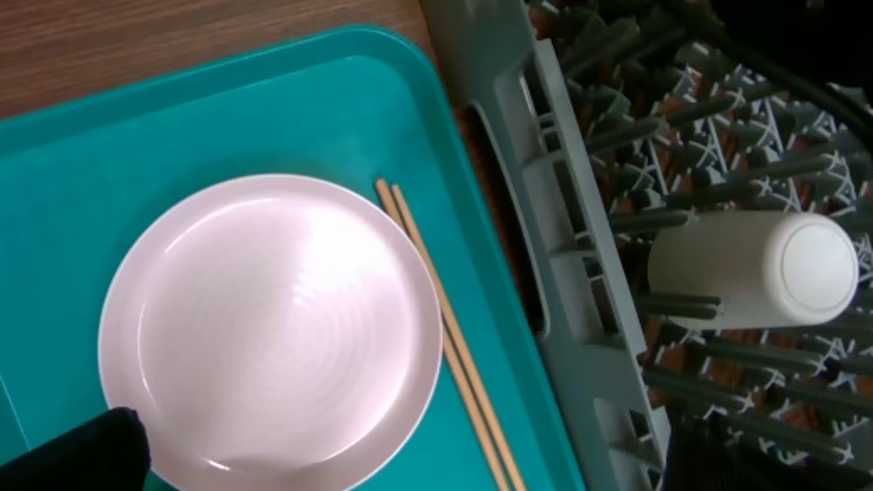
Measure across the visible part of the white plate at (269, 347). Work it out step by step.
Physical span ≈ 18.6 cm
Edge pixels: (178, 204), (366, 478)
Span in the image = √((366 − 178)² + (478 − 204)²) = 332 px
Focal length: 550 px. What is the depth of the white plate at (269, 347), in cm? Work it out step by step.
Distance from the camera = focal length × physical span / span in the image = 550 × 18.6 / 332 = 30.8 cm
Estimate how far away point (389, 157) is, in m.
0.343
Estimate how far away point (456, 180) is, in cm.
34.5
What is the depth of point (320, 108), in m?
0.335
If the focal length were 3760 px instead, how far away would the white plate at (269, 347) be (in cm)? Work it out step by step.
Distance from the camera = focal length × physical span / span in the image = 3760 × 18.6 / 332 = 210.7 cm
